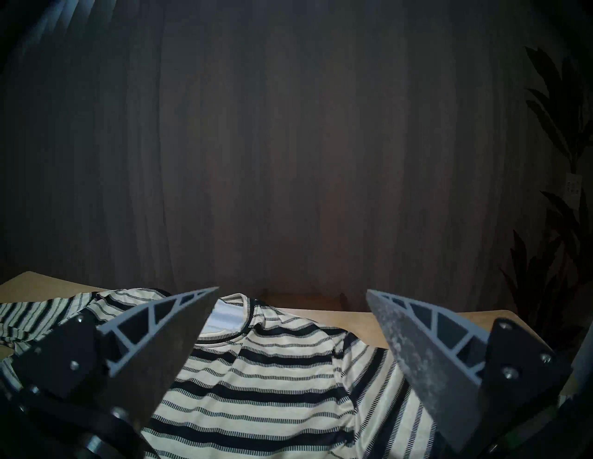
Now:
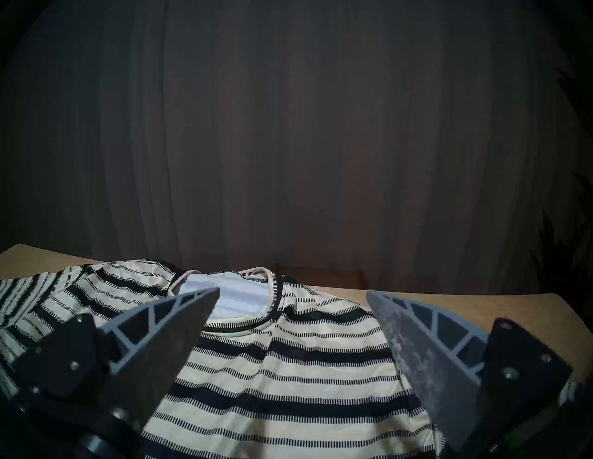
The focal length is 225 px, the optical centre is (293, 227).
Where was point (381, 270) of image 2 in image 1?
[361, 293]
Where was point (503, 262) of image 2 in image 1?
[478, 281]
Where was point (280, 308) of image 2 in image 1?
[251, 325]
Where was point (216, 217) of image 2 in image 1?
[206, 247]
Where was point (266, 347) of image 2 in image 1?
[237, 354]
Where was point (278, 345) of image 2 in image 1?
[246, 352]
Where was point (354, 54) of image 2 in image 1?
[326, 101]
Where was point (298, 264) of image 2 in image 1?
[284, 290]
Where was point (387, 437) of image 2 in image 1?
[317, 416]
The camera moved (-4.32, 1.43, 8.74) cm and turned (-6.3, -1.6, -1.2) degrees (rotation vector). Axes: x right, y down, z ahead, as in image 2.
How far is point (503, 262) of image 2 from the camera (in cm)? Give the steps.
Same point in image 1: (478, 281)
Lens distortion: too large to triangulate
Estimated depth ≈ 85.4 cm
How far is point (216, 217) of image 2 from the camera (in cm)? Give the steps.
Same point in image 1: (206, 247)
Lens distortion: small
Corrected for the turn = (206, 247) rotated by (6.3, 1.6, 1.2) degrees = (213, 220)
Shift in x = 213 - 216 = -3 px, too small to triangulate
Estimated depth ≈ 96.1 cm
